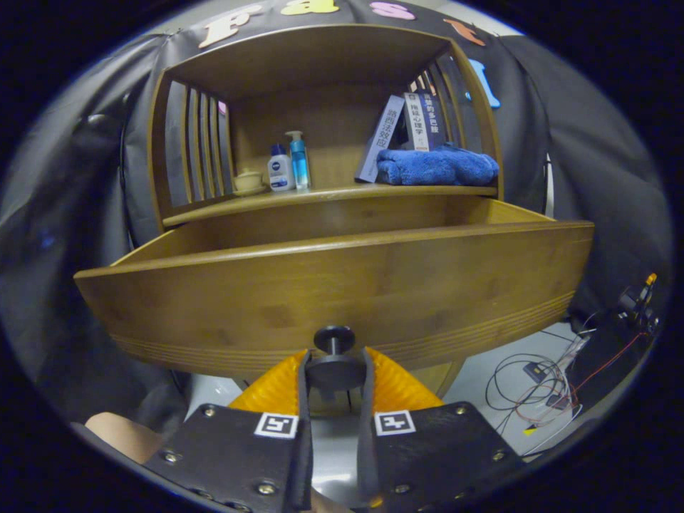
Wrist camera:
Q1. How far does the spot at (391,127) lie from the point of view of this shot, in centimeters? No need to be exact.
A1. That's 41 centimeters.

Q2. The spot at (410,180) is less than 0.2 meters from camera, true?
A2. no

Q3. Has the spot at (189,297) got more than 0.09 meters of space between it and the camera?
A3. yes

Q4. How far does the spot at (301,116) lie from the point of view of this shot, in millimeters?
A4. I'd say 543 millimeters.

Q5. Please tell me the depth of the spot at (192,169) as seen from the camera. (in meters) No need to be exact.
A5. 0.40 meters, roughly.

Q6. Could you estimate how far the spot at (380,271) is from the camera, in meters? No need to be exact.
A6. Looks like 0.14 meters.

